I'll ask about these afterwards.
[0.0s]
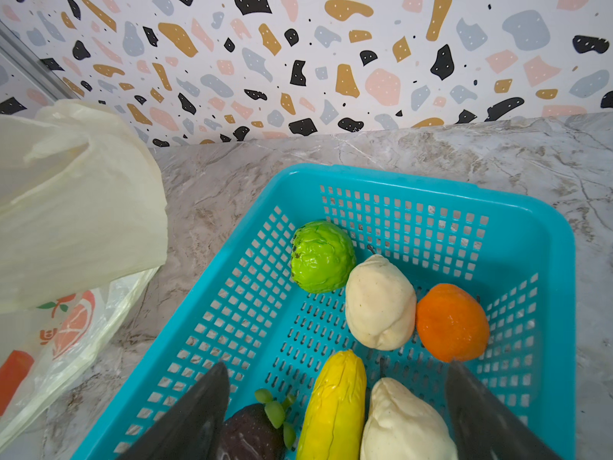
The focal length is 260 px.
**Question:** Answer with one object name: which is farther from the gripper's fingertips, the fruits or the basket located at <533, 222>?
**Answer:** The basket.

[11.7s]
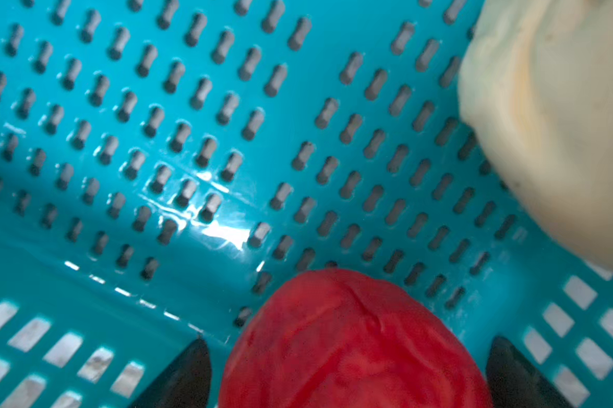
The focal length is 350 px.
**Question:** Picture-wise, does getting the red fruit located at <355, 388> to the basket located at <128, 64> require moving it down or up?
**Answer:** Up.

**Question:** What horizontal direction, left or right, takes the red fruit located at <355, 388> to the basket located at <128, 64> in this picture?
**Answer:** Left.

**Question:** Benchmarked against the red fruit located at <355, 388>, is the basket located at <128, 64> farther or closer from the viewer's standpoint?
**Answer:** Farther.

